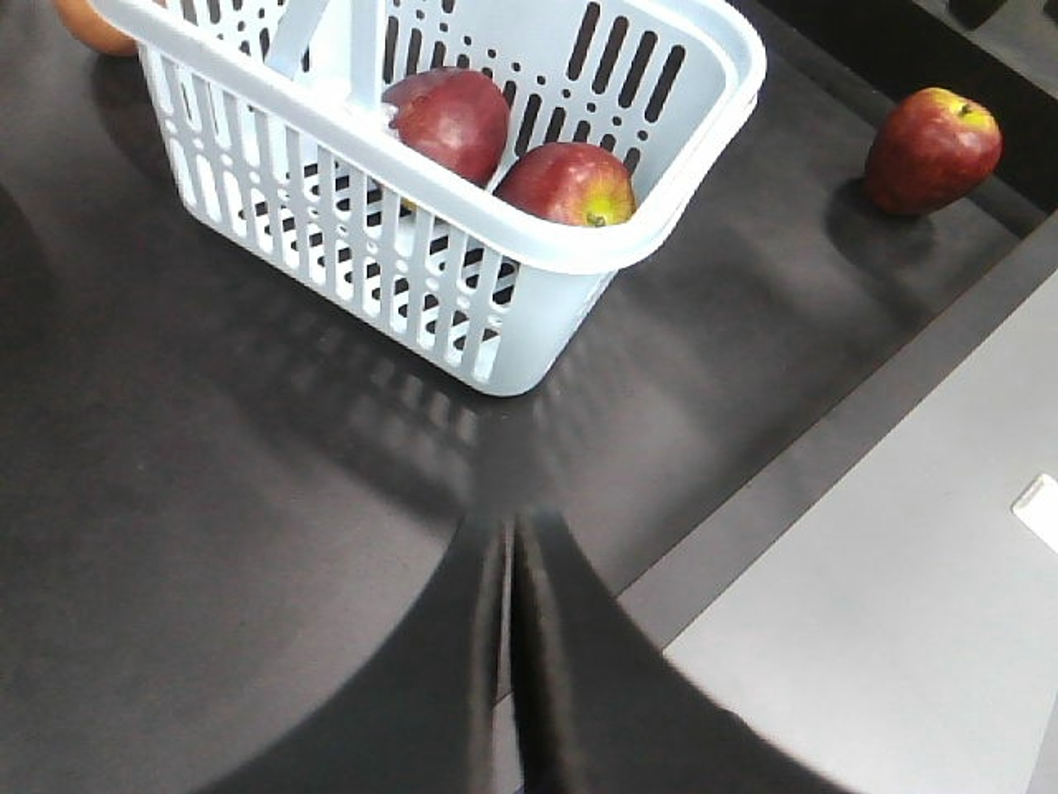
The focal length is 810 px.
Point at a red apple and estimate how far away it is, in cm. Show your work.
Location: (453, 114)
Edges: (398, 83), (505, 143)
Size in the image = sqrt((505 - 398)^2 + (143 - 83)^2) = 123 px
True size: about 6.5 cm
Depth = focal length * true size / size in the image = 810 * 6.5 / 123 = 42.8 cm
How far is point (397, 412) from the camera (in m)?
0.403
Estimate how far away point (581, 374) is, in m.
0.437
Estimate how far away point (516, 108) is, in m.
0.470
